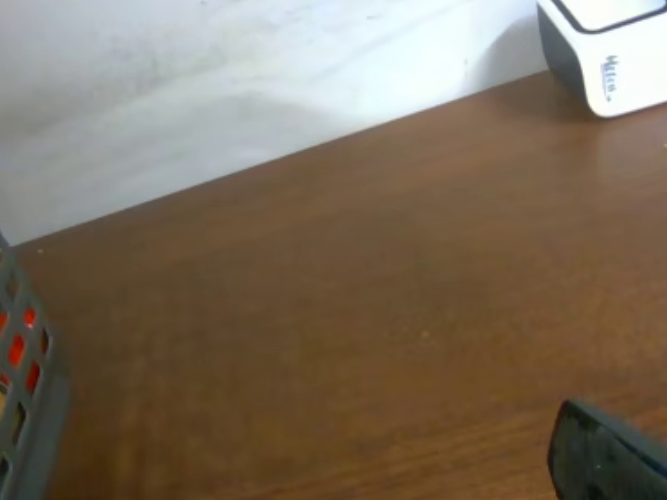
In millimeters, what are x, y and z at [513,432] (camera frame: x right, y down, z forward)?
(83, 85, 287)

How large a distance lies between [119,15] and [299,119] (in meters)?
0.209

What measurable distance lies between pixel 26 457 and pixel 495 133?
441 mm

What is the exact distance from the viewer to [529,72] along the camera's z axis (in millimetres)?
610

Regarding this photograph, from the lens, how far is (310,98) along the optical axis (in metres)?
0.607

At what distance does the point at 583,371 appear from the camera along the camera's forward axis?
0.996 feet

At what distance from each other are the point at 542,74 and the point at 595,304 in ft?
1.123

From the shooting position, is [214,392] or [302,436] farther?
[214,392]

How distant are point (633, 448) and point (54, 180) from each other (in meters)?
0.667

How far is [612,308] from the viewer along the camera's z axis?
332 mm

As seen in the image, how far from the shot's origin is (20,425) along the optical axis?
32.3cm

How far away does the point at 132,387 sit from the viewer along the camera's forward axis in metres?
0.389

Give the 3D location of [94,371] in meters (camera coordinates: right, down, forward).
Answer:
(-0.177, 0.090, 0.416)

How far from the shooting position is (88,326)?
1.532ft

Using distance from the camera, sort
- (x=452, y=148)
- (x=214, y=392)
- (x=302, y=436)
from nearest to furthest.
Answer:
(x=302, y=436), (x=214, y=392), (x=452, y=148)

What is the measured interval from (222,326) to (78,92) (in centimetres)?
33.3

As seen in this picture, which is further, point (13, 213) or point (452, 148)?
point (13, 213)

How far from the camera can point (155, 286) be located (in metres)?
0.487

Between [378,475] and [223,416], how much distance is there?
0.105 metres

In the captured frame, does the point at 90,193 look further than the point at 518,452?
Yes

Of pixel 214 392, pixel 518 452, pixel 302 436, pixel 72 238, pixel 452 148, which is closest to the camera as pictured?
pixel 518 452

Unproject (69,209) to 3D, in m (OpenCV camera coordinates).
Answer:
(-0.310, -0.047, 0.653)

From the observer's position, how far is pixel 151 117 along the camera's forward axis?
0.604 meters
